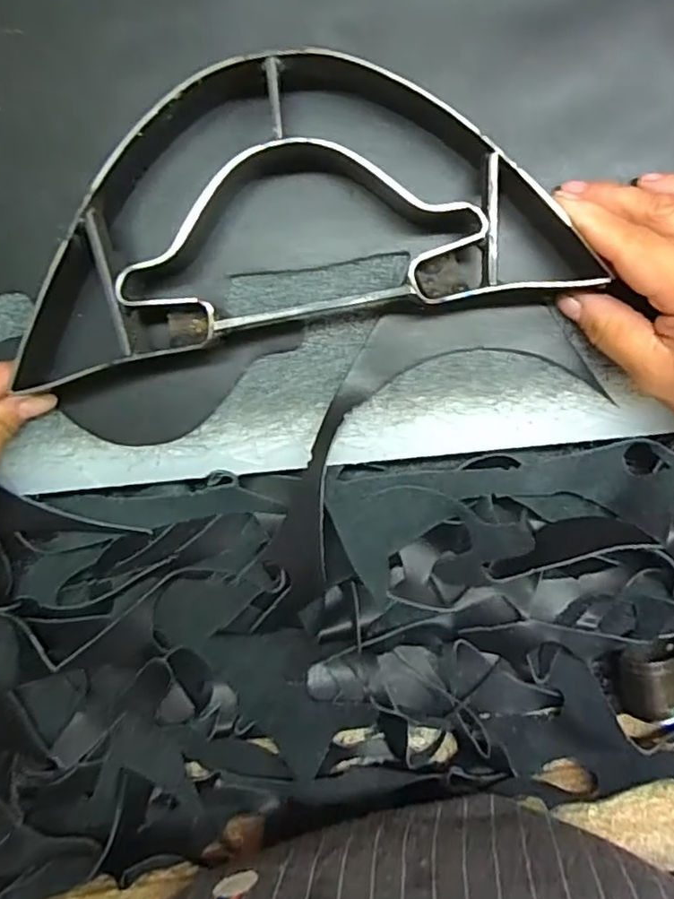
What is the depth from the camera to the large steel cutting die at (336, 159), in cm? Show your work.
Edge pixels: (14, 386), (610, 274)
True span across the view ≈ 27.4 cm
Apparent span = √((610 − 14)² + (386 − 274)²) = 606 px
Focal length ≈ 620 px
Distance = focal length × true span / apparent span = 620 × 27.4 / 606 = 28.0 cm
